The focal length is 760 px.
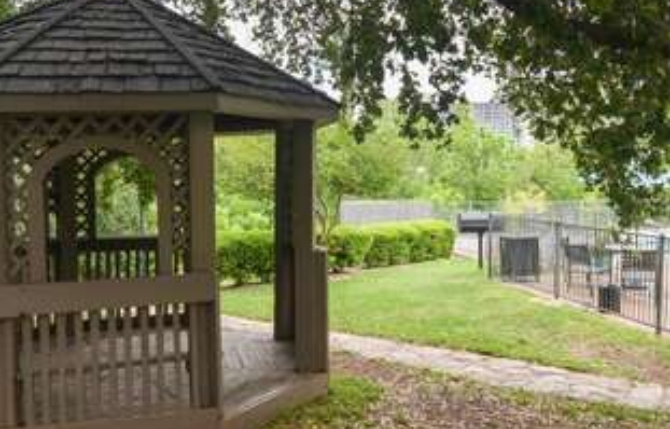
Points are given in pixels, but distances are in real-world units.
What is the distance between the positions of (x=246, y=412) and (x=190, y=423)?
0.51m

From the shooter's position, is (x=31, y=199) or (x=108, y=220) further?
(x=108, y=220)

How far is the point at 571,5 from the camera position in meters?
5.73

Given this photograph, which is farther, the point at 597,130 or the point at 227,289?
the point at 227,289

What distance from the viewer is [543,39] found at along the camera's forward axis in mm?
5794

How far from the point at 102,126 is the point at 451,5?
3607 millimetres

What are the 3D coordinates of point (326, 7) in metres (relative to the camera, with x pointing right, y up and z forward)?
(-0.07, 2.27, 8.41)

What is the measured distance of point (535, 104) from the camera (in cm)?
709

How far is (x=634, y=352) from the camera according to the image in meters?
9.29

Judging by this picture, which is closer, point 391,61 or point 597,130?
point 597,130

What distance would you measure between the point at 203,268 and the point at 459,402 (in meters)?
2.99

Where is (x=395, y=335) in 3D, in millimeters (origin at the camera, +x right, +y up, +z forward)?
(846, -1648, 10400)

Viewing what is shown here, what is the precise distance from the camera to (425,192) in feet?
110

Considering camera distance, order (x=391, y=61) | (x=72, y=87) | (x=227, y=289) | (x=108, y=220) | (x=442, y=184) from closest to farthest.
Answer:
(x=72, y=87), (x=391, y=61), (x=227, y=289), (x=108, y=220), (x=442, y=184)

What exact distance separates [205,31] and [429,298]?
7.78 metres

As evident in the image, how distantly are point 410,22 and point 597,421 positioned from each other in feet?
13.0

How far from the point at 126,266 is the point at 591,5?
590 centimetres

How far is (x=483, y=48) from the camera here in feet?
23.2

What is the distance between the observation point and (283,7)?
30.3 ft

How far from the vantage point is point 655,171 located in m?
6.18

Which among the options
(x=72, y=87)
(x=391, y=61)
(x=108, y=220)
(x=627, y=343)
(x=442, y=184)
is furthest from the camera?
(x=442, y=184)

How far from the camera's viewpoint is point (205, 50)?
6.06 metres

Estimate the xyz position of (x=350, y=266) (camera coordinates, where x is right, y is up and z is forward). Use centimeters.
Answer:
(41, -126, 1862)
